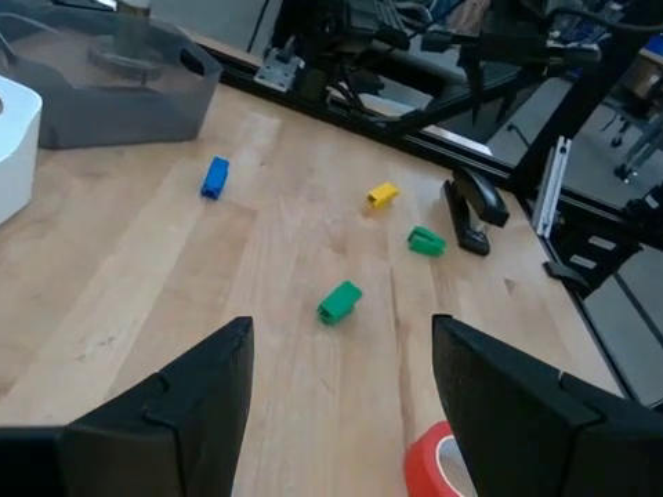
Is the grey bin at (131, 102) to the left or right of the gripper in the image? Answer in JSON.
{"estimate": "left"}

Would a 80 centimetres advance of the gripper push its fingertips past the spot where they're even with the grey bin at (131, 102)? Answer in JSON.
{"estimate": true}

